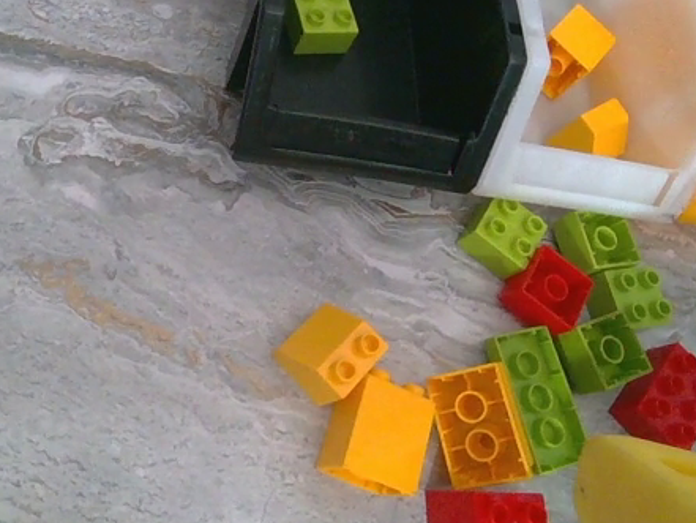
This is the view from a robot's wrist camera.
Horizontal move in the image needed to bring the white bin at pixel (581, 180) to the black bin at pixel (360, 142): left.
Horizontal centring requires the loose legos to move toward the left.
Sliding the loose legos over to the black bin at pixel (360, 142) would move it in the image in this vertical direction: up.
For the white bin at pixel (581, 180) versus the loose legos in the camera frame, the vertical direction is up.
